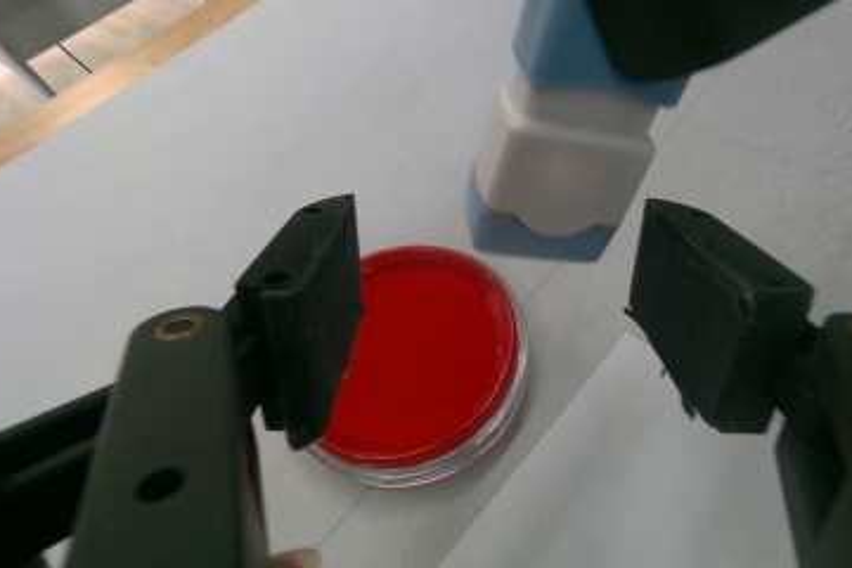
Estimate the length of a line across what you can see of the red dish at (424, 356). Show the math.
Actual size ≈ 7.6 cm
Opposite edges: (399, 486), (463, 253)
Size in pixels = √((463 − 399)² + (486 − 253)²) = 242 px
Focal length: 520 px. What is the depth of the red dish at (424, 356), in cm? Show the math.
Depth = focal length × actual size ÷ size in pixels = 520 × 7.6 ÷ 242 = 16.3 cm
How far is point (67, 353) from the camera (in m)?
0.20
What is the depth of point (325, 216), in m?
0.10
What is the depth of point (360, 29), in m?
0.31
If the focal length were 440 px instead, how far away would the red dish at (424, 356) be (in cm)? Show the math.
Depth = focal length × actual size ÷ size in pixels = 440 × 7.6 ÷ 242 = 13.8 cm
